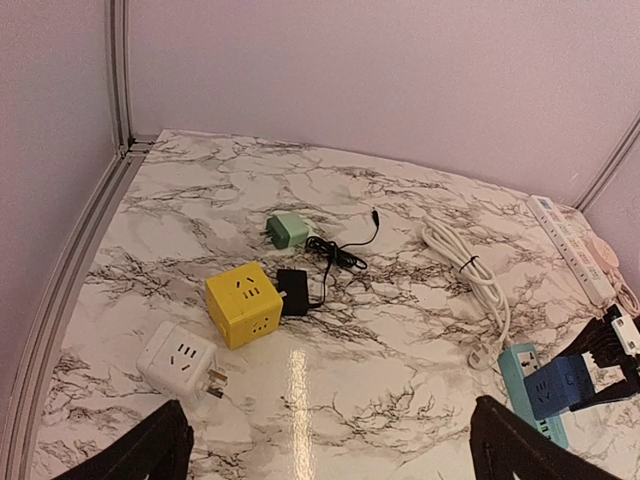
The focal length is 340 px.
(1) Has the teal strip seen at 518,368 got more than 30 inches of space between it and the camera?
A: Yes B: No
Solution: B
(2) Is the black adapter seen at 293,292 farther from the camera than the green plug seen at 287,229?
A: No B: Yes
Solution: A
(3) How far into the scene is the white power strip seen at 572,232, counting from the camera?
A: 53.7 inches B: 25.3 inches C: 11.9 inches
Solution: B
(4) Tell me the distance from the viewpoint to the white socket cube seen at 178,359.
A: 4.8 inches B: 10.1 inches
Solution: B
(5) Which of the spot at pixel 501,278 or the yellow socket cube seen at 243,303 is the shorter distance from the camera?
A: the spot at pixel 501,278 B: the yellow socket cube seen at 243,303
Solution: B
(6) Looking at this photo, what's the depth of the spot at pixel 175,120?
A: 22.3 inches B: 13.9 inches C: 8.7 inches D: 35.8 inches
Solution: A
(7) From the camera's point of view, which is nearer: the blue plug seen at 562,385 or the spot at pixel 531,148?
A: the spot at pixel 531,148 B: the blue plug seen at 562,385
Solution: B
